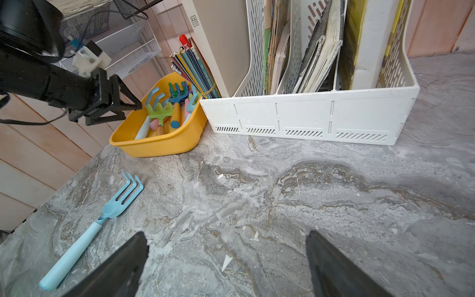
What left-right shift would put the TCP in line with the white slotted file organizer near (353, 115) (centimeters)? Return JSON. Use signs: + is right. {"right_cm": 18.3}
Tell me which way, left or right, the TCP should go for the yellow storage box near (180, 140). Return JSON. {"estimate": "left"}
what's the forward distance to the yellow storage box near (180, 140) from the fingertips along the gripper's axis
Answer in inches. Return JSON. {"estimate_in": 10.7}
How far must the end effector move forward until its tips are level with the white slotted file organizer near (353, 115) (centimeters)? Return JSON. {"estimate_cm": 17.5}
